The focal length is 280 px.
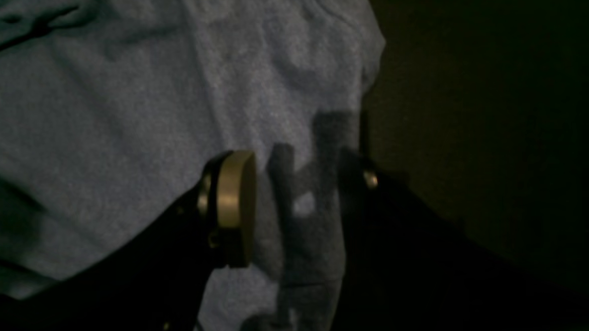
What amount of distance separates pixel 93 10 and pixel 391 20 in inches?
9.11

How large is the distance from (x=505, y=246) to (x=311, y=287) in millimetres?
138

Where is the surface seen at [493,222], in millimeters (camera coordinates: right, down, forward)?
(140, 40, 192)

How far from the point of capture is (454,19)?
214 mm

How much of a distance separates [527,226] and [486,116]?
0.272ft

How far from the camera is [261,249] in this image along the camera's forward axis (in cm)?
18.5

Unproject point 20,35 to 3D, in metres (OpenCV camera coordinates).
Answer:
(-0.219, -0.104, 0.217)

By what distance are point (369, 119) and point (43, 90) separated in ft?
0.841

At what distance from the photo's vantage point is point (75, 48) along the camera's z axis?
0.703ft

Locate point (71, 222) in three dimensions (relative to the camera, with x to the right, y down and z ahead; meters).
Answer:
(-0.166, 0.043, 0.201)

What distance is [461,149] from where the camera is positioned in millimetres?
200

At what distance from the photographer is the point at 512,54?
0.685ft

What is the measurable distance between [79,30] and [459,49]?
0.294 m

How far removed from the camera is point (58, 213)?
0.202m

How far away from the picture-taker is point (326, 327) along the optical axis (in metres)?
0.176

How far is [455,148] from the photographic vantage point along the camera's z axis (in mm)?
200

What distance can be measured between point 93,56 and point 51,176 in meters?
0.098

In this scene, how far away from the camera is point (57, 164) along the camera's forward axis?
0.207m
